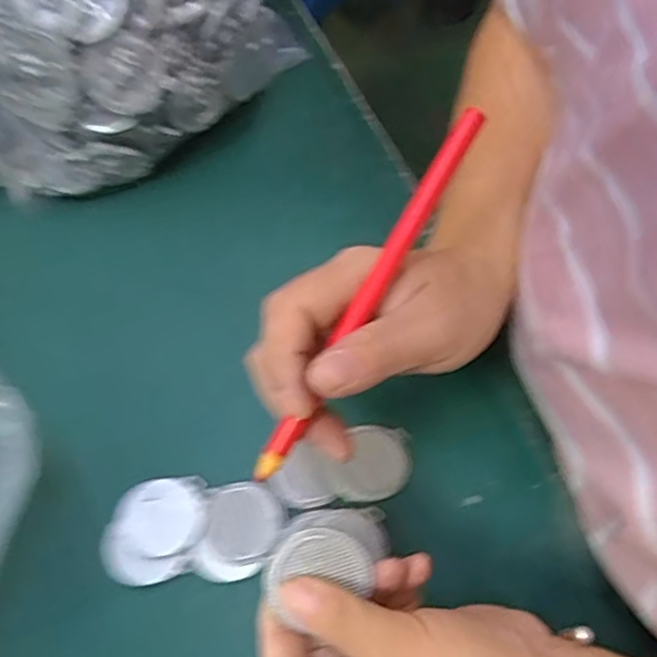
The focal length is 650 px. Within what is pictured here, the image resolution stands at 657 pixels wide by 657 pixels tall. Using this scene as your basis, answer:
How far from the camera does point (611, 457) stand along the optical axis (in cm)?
25.5

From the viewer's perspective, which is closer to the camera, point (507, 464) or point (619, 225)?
point (619, 225)

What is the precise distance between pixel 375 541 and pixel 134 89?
0.268 m

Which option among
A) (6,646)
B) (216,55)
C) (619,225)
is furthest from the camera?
(216,55)

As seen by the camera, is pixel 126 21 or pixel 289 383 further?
pixel 126 21

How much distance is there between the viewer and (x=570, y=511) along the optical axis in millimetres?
328

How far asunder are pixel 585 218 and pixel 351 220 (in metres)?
0.192

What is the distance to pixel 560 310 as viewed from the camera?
10.26 inches

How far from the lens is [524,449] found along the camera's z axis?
0.342 meters

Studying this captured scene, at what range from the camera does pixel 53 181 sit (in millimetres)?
419

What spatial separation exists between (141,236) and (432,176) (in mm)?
234

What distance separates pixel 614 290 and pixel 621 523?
0.100 m

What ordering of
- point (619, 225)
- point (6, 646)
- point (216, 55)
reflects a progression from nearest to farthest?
point (619, 225), point (6, 646), point (216, 55)

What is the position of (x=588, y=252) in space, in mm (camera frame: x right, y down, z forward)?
(99, -29, 244)

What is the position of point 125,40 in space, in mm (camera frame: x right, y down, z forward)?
(-101, -143, 346)

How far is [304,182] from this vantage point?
1.377 ft

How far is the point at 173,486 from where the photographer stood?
1.123 feet

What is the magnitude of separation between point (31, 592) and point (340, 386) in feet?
0.719

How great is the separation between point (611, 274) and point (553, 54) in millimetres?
120

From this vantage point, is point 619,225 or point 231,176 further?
point 231,176

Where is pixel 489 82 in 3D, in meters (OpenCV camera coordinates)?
(0.086, -0.129, 0.350)

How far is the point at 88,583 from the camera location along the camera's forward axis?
1.105 ft

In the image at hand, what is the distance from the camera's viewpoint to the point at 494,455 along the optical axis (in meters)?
0.341
